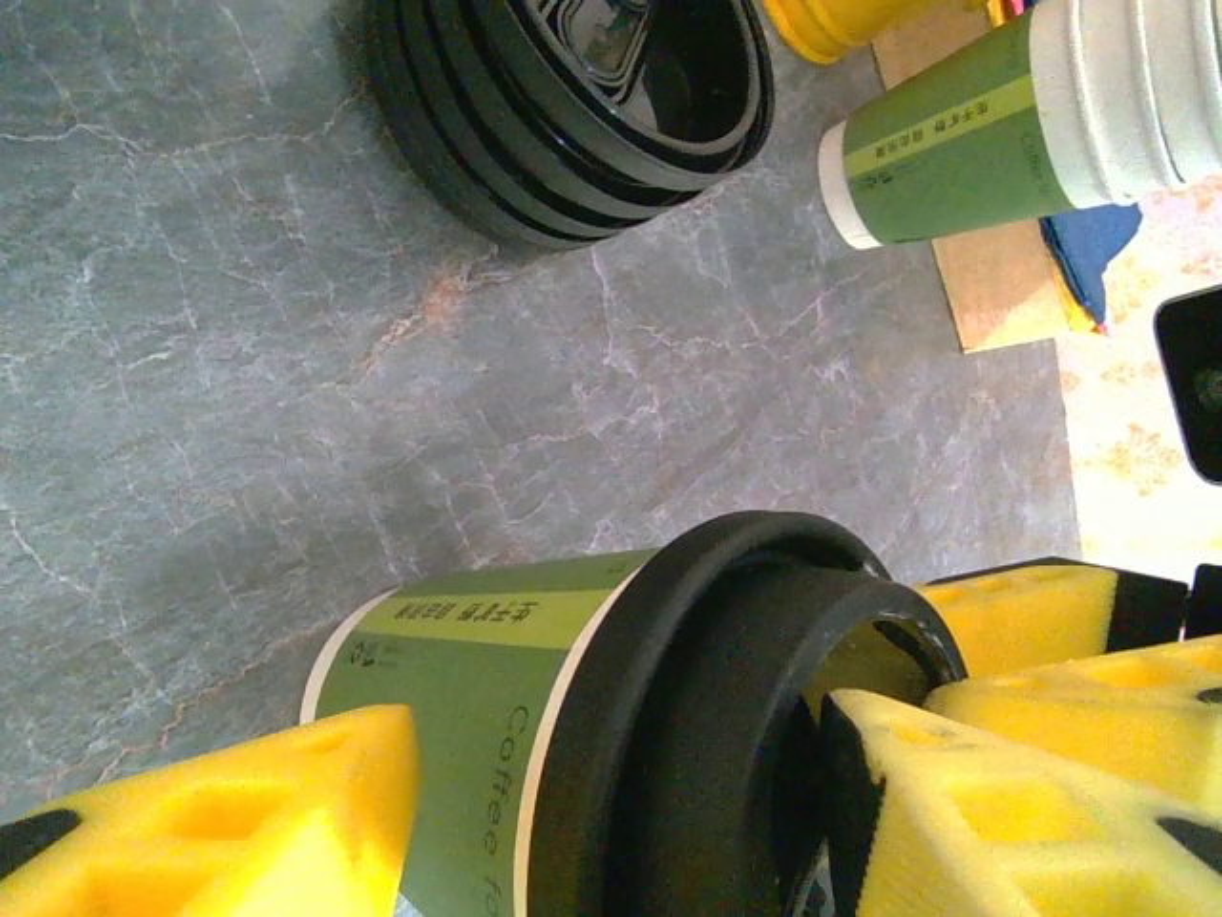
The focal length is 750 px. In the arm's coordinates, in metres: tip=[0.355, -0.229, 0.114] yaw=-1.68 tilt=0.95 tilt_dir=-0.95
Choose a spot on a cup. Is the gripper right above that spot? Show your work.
Cup: pixel (478, 705)
Going straight down, the gripper lands at: (611, 738)
Gap right in the image ≈ -0.004 m
Gap up in the image ≈ 0.002 m
Image right, in the arm's axes = (cos(yaw), sin(yaw)) = (cos(-1.68), sin(-1.68)) = (-0.109, -0.994)
Image up, in the arm's axes = (-sin(yaw), cos(yaw)) = (0.994, -0.109)
Move = gap right × image right + gap up × image up = -0.004 × (-0.109, -0.994) + 0.002 × (0.994, -0.109) = (0.002, 0.004) m
Goal = tip + move = (0.355, -0.229) + (0.002, 0.004) = (0.357, -0.225) m
Distance to move = √(0.002² + 0.004²) = 0.004 m
Lined up (within 0.02 m)? 0.004 < 0.02, so yes
